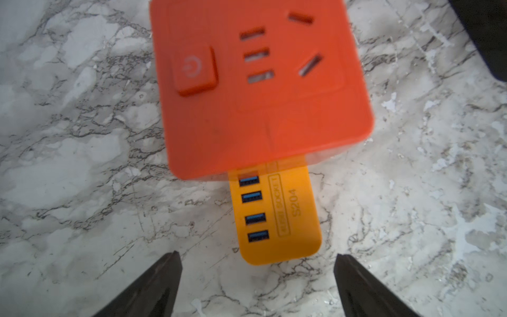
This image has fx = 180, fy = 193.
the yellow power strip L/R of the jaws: right
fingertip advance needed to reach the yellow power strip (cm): 2.3
